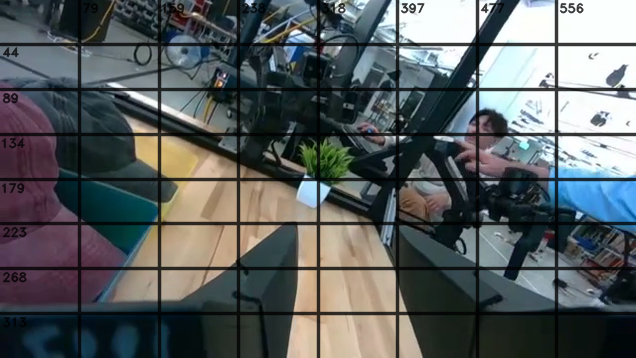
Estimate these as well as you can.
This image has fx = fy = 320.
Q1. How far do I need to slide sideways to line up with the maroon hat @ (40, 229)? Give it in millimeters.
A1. left 245

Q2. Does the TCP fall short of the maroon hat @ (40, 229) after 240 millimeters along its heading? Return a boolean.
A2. False

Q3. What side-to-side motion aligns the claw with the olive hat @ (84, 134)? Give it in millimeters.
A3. left 292

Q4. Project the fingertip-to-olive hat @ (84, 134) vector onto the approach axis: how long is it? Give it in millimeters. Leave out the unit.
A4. 278

